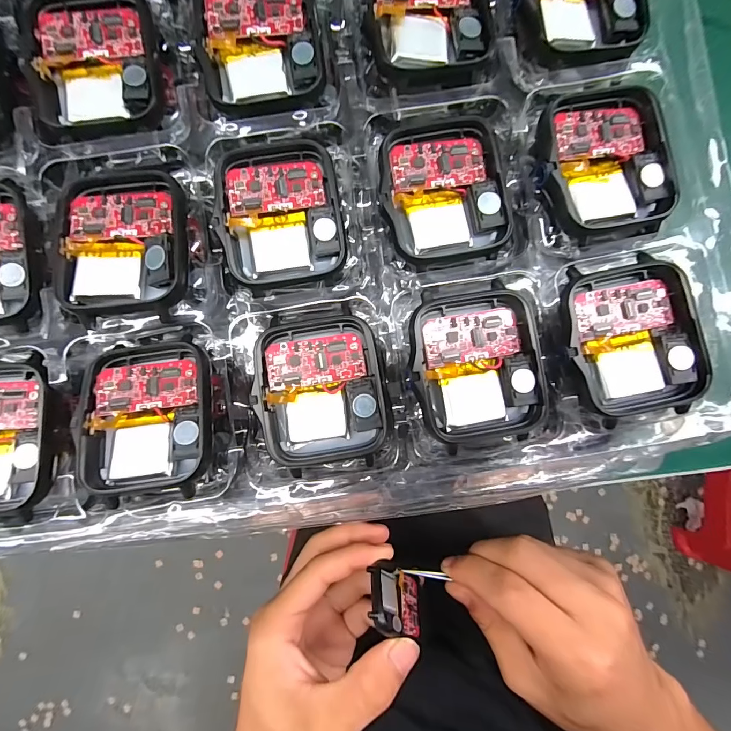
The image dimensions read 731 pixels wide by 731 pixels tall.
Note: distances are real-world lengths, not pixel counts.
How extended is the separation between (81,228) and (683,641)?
137.3cm

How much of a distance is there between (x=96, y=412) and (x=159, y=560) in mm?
948

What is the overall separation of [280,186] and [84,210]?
0.059 meters

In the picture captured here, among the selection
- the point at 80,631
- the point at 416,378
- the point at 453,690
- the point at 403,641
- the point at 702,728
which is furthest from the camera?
the point at 80,631

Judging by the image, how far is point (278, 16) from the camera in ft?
0.388

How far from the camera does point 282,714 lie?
7.35 inches

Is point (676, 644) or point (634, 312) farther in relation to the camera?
point (676, 644)

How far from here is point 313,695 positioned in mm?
187

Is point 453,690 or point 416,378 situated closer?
point 416,378

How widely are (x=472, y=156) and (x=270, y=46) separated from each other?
7.4cm

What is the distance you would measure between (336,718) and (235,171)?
240mm

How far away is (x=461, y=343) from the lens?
112 millimetres

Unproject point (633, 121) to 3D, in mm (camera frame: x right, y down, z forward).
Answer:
(84, -76, 117)

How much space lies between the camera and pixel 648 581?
0.923 metres

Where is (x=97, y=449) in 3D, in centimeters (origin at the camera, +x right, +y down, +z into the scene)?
(-8.0, 2.5, 11.1)

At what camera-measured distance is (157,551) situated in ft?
2.824

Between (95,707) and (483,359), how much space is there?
1.233m

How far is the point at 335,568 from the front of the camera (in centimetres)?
21.6

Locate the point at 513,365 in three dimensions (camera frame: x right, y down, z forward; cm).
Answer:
(4.5, 0.0, 11.2)

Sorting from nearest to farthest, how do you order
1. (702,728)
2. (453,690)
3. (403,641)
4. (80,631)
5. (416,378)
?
(416,378) < (403,641) < (702,728) < (453,690) < (80,631)

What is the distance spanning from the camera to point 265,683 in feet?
0.639

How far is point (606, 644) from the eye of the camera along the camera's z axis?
0.177 meters
